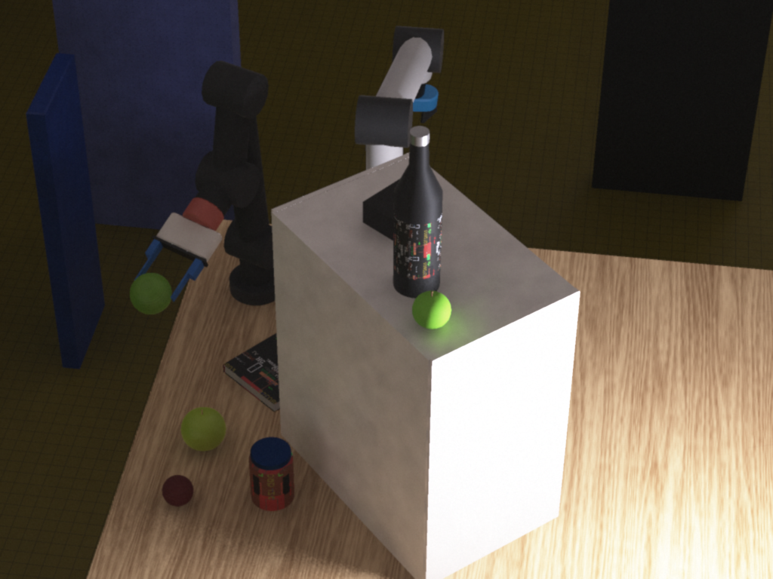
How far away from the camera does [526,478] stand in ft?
10.596

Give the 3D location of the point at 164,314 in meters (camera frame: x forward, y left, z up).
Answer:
(5.165, 0.612, -0.068)

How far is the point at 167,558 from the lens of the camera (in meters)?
3.279

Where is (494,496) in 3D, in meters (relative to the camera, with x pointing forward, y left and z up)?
(3.202, -0.186, -0.355)

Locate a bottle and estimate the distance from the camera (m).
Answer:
[417,222], 2.900 m

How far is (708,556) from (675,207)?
2.380 metres

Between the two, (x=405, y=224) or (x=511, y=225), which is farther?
(x=511, y=225)

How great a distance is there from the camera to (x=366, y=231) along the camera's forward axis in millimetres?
3131

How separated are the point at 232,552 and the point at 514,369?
64.0 cm

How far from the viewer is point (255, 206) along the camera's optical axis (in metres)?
3.648

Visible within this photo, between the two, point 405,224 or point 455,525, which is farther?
point 455,525

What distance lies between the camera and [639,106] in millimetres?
5398

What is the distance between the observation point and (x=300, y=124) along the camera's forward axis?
5.859 m

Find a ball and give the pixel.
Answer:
(177,490)

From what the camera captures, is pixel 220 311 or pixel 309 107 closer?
pixel 220 311

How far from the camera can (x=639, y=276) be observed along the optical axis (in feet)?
12.713

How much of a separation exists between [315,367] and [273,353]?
402mm

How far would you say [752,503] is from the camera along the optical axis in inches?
133.32

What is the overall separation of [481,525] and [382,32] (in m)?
3.295
